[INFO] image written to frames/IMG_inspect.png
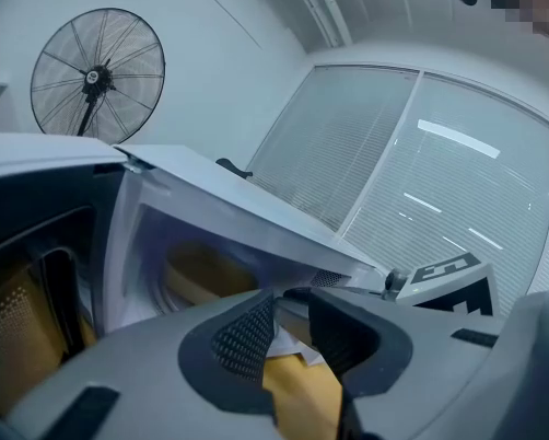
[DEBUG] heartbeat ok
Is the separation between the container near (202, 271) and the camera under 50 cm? yes
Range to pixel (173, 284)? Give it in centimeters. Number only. 23.1
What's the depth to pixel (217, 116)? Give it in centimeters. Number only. 121.7
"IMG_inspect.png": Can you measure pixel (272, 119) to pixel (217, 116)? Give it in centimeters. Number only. 53.7
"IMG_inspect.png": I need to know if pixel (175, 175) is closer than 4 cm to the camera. no
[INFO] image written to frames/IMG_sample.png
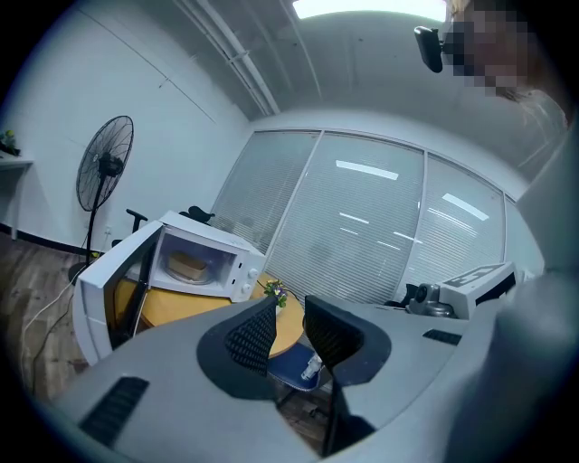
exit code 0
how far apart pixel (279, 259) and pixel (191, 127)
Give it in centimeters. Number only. 183.8
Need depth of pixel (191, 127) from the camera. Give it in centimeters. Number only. 118.8
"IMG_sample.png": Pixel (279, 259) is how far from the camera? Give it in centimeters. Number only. 118.2
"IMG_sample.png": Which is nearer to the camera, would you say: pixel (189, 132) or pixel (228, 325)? pixel (228, 325)
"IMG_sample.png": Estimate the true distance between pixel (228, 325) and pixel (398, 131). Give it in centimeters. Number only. 181.1
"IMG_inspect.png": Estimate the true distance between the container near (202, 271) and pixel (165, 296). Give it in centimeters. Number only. 7.0
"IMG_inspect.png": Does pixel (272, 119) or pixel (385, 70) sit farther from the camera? pixel (272, 119)
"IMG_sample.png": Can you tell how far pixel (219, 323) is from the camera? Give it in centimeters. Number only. 6.4
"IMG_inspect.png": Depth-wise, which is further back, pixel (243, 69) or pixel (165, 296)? pixel (243, 69)
